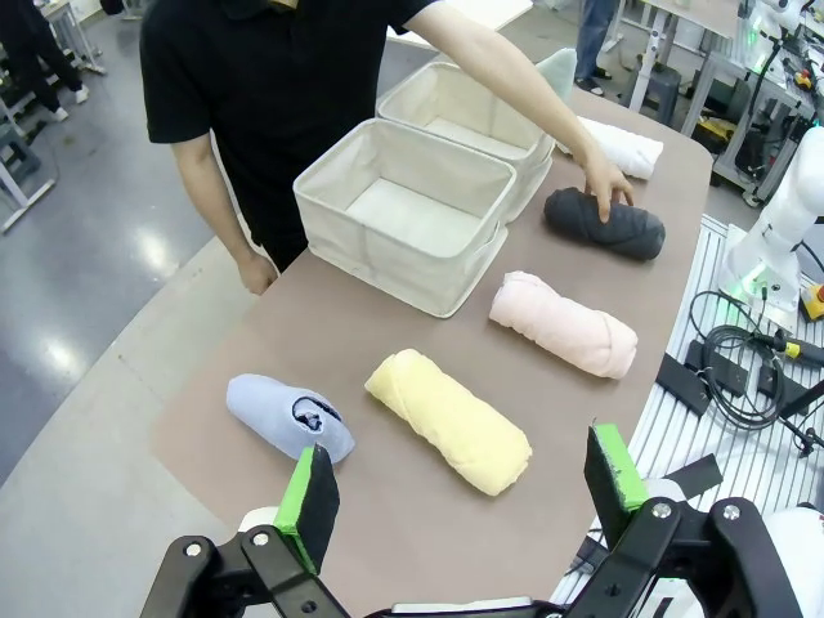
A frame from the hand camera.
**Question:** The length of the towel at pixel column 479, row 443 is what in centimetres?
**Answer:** 22

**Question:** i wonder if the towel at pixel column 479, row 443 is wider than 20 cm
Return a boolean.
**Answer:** false

